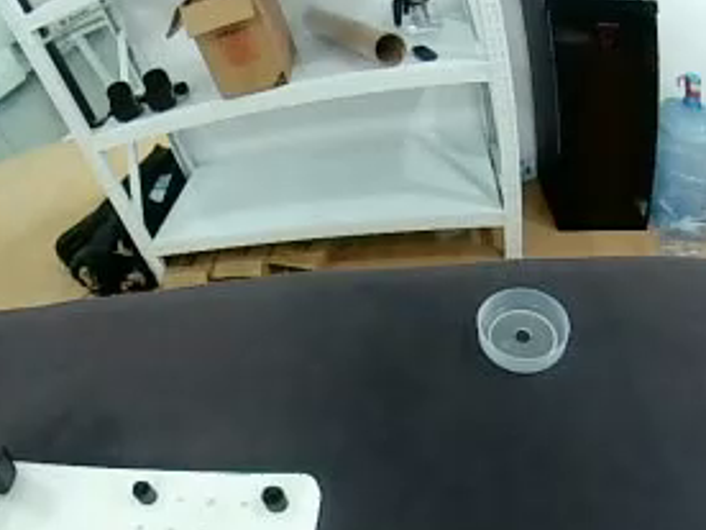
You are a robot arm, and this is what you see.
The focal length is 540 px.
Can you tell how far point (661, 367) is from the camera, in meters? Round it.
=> Point (661, 367) sits about 0.30 meters away.
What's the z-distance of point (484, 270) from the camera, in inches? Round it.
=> It's roughly 16 inches from the lens.
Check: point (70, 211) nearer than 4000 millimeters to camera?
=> Yes.
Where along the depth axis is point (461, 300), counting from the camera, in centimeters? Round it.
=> Roughly 37 centimeters from the viewpoint.
